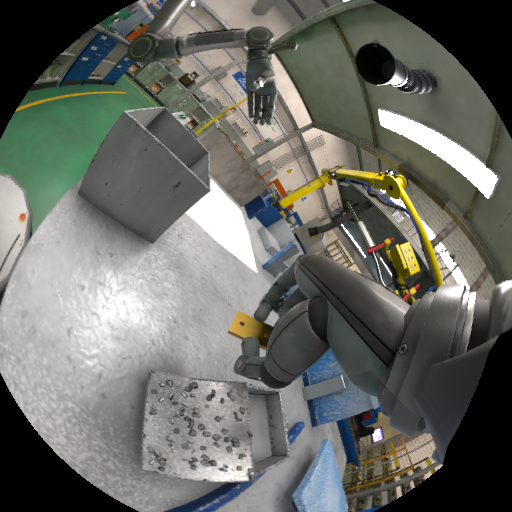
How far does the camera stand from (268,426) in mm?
156

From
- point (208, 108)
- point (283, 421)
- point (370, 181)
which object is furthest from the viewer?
point (208, 108)

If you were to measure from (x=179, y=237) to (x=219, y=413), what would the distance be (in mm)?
317

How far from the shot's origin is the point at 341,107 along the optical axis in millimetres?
1357

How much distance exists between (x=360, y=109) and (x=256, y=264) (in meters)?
2.05

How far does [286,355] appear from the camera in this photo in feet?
0.27

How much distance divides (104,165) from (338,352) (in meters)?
0.28

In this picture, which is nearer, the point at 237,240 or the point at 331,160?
the point at 237,240

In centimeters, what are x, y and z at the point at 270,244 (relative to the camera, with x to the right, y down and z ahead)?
(8.0, -6.4, 93.7)

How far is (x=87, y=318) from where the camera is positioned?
0.10 m

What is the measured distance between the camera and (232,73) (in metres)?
2.94

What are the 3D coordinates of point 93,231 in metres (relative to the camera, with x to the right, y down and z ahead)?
(-0.219, -0.033, 0.151)

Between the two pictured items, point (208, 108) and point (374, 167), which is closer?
point (208, 108)

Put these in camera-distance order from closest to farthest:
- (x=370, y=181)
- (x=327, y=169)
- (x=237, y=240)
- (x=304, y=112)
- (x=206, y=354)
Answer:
(x=206, y=354)
(x=237, y=240)
(x=370, y=181)
(x=327, y=169)
(x=304, y=112)

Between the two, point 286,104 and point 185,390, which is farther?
point 286,104

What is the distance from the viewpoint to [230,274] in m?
0.45

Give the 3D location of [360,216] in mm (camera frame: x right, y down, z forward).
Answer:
(2482, -938, 3421)

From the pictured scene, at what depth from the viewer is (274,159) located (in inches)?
227.02

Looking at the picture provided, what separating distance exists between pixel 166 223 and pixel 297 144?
6.90 m

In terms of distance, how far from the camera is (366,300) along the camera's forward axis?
6.0 cm

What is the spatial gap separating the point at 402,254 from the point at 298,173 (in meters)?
6.35

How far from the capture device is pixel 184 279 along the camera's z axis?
0.936 feet

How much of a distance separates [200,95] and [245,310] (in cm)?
572.7
